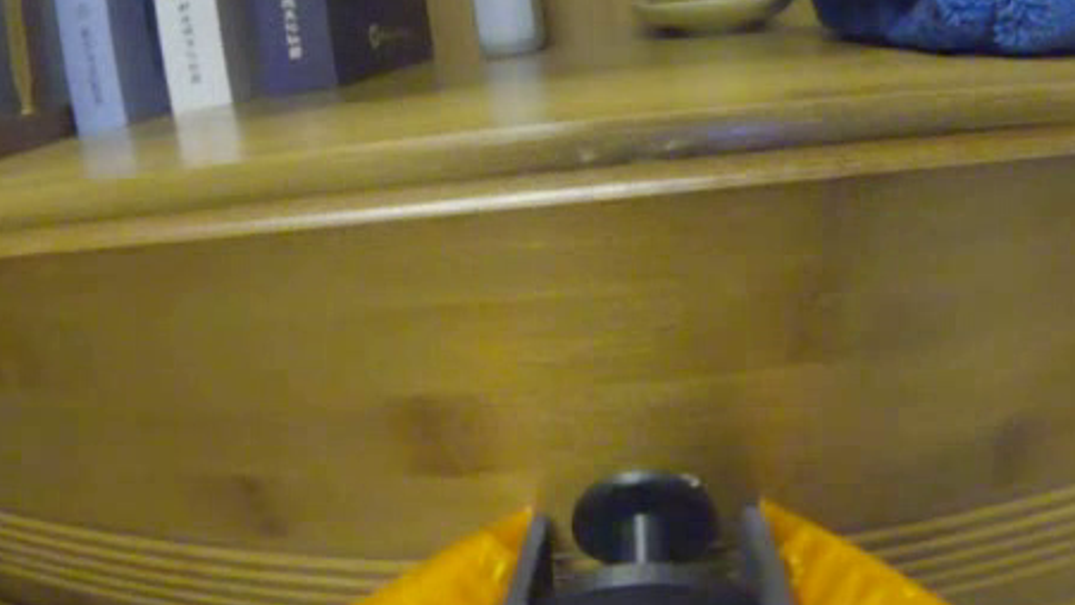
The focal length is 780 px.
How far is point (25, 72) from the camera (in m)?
0.26
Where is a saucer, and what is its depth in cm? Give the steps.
Pixel: (742, 10)
Opposite edges: (643, 19), (783, 7)
Apparent size = sqrt((783 - 643)^2 + (19 - 7)^2) = 141 px
Actual size: about 6.9 cm
Distance from the camera = focal length * actual size / apparent size = 780 * 6.9 / 141 = 38.2 cm
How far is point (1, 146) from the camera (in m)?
0.25
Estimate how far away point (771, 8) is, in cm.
36.6
